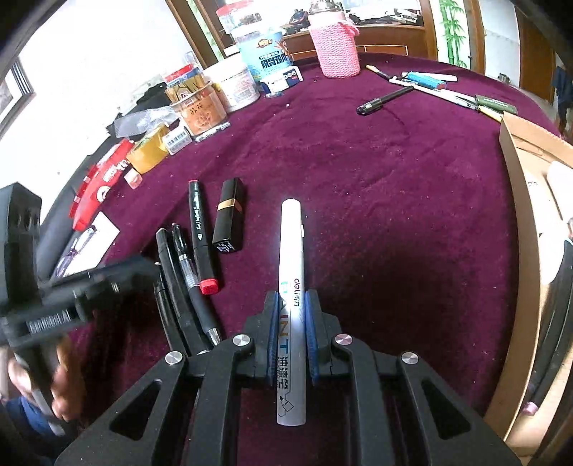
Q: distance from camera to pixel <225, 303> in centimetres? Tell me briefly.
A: The range from the camera to pixel <225, 303> is 14.7 centimeters.
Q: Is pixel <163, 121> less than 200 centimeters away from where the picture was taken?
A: Yes.
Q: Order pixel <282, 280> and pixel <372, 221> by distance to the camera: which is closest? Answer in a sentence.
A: Of pixel <282, 280> and pixel <372, 221>, the camera is closer to pixel <282, 280>.
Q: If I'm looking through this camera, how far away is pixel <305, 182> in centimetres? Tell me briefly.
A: In camera coordinates, pixel <305, 182> has a depth of 18.9 centimeters.
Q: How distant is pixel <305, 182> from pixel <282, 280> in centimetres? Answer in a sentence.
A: Pixel <305, 182> lies at a distance from pixel <282, 280> of about 10.0 centimeters.
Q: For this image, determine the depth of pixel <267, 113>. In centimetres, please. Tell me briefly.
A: Judging by eye, pixel <267, 113> is 30.4 centimeters from the camera.
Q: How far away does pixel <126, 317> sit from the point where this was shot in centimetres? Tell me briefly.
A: The distance between the lens and pixel <126, 317> is 16.9 centimeters.
